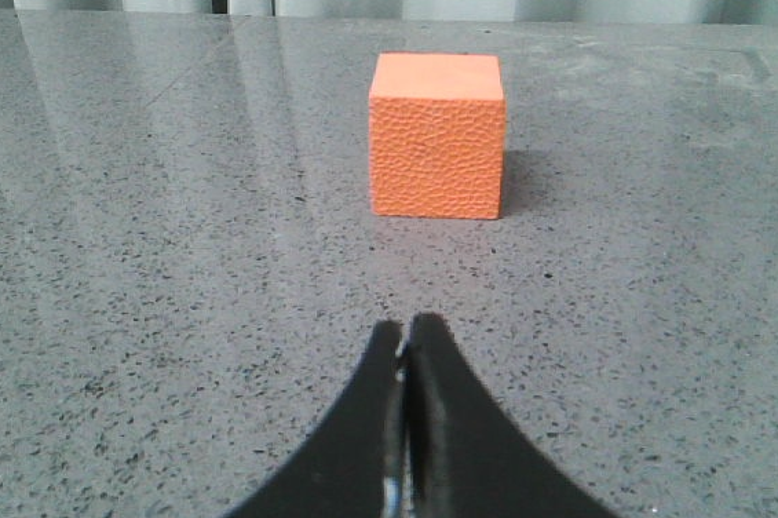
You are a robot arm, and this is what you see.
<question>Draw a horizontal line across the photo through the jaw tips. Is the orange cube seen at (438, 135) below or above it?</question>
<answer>Above</answer>
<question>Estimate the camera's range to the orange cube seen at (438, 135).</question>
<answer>About 11.7 in</answer>
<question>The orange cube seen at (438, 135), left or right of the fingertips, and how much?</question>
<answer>Right 0.4 in</answer>
